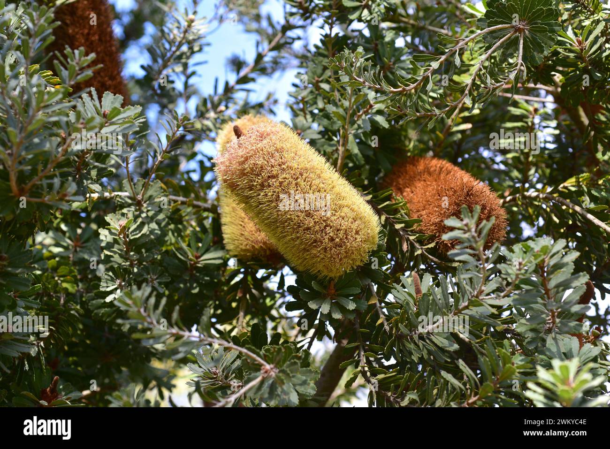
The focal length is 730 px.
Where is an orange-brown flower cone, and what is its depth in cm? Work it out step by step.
Position in the image: (445, 197)
Endpoints: (391, 171), (506, 226)
Size in the image = sqrt((506 - 391)^2 + (226 - 171)^2) = 127 px
Real size: about 10.4 cm
Distance from the camera = focal length * real size / size in the image = 730 * 10.4 / 127 = 59.8 cm
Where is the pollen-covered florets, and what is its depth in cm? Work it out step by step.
Position in the image: (299, 201)
Endpoints: (234, 140), (363, 262)
Size in the image = sqrt((363 - 234)^2 + (262 - 140)^2) = 178 px
Real size: about 13.2 cm
Distance from the camera = focal length * real size / size in the image = 730 * 13.2 / 178 = 54.1 cm
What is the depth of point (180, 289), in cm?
67.6
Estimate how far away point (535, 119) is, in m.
0.749
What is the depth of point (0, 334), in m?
0.541
